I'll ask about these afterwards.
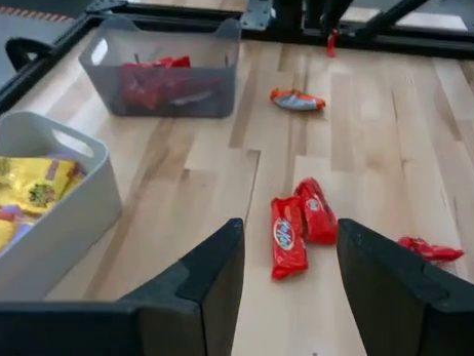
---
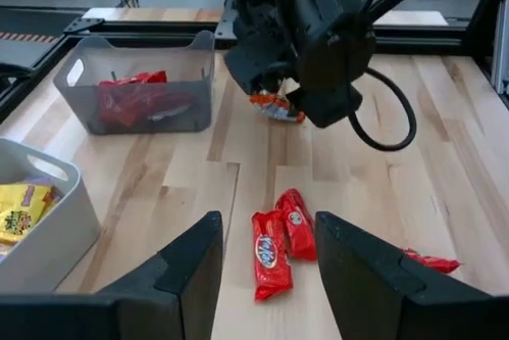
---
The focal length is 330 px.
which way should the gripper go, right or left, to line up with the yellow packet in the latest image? left
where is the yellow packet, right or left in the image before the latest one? left
